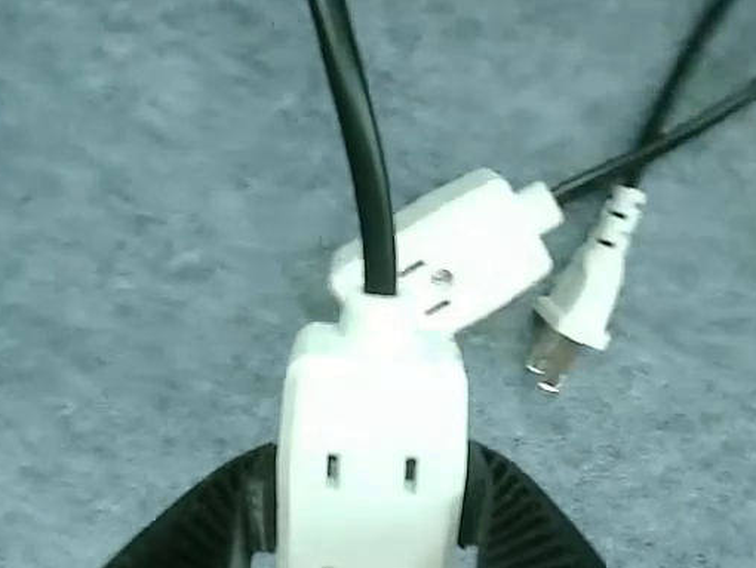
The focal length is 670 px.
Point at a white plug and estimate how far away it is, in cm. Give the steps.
Location: (372, 426)
Endpoints: (277, 454), (465, 462)
Size in the image = √((465 − 277)² + (462 − 454)²) = 188 px
Physical size ≈ 3.2 cm
Distance from the camera = focal length × physical size / size in the image = 670 × 3.2 / 188 = 11.4 cm
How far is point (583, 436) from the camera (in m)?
0.210
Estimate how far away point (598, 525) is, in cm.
22.4
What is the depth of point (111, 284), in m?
0.190
